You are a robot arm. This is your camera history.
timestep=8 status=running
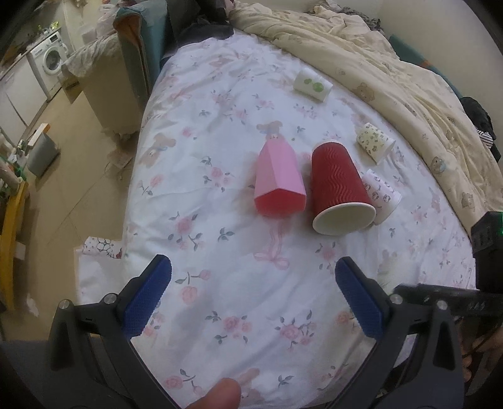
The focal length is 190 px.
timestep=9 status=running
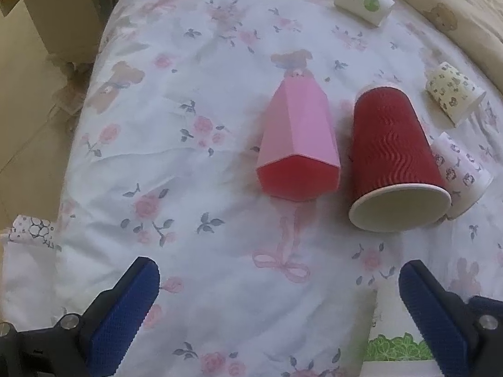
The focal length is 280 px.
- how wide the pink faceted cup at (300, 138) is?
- 5.7 cm
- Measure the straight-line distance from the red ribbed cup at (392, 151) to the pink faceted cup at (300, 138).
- 7.1 cm
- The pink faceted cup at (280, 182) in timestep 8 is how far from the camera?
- 21.2 cm
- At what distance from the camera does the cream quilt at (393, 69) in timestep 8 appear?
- 52.9 cm
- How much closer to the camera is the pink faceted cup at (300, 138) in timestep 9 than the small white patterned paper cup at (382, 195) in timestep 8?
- 4.2 cm
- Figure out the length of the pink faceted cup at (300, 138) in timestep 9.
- 10.6 cm
